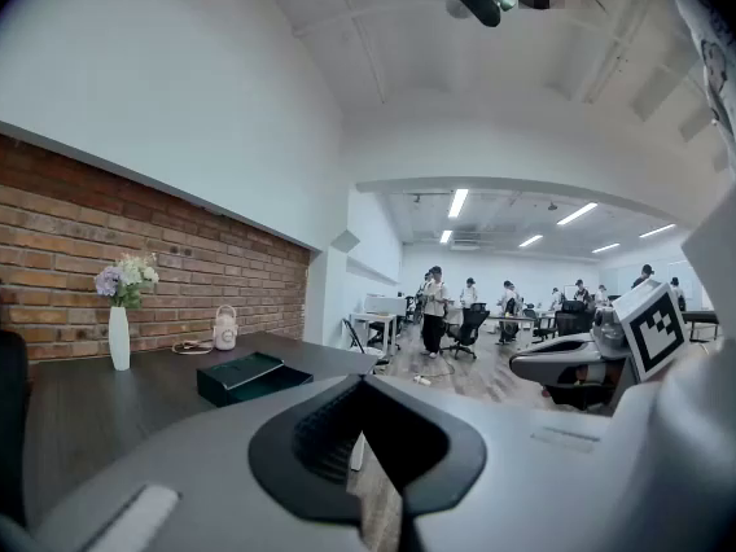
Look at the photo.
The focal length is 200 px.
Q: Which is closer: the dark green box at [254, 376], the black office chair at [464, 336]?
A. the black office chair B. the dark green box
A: B
